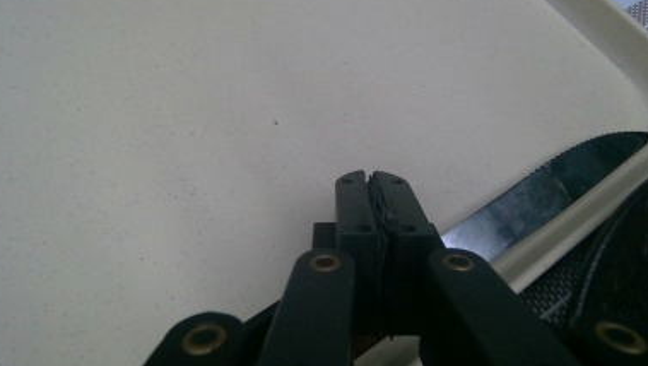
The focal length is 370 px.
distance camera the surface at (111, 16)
about 0.14 m
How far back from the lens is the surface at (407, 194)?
about 0.09 m
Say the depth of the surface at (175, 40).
about 0.13 m
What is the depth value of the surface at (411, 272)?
about 0.07 m
